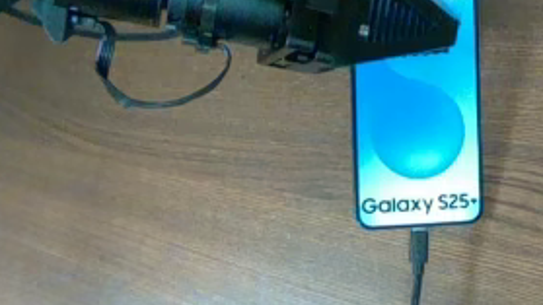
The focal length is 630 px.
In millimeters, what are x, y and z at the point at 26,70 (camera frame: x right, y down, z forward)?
(-261, -91, 754)

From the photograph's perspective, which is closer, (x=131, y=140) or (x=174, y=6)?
(x=174, y=6)

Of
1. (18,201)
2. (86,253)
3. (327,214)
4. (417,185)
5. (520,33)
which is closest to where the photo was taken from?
(417,185)

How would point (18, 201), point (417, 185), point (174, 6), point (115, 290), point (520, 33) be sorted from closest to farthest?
point (174, 6) < point (417, 185) < point (520, 33) < point (115, 290) < point (18, 201)

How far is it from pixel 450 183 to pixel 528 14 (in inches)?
4.75

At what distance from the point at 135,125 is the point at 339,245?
257mm

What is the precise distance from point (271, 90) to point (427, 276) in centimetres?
19.6

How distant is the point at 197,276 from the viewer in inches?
20.16

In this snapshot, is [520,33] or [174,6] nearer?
[174,6]

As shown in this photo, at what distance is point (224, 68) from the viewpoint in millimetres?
527

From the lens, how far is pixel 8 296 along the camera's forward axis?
680 millimetres

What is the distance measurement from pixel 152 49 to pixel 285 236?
245mm

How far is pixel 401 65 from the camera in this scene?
0.343 meters

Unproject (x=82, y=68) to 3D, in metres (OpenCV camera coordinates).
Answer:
(-0.184, -0.085, 0.682)

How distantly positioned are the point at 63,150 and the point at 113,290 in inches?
6.58

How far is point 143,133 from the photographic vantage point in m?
0.596

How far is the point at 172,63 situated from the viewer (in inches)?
23.19

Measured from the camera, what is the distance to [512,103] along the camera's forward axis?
36.1 centimetres

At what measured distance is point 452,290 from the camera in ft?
1.203

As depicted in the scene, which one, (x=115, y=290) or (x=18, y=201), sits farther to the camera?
(x=18, y=201)

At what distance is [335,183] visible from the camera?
0.440 m

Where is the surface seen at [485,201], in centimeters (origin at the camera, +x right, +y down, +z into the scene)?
(12.7, 2.9, 36.2)

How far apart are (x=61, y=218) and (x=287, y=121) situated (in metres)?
0.277
